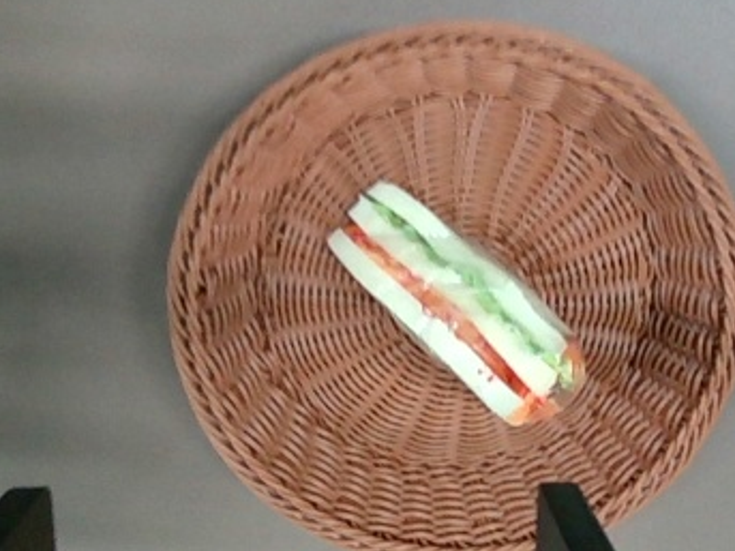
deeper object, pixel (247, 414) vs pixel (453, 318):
pixel (247, 414)
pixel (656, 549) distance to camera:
52.9 cm
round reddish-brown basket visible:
1
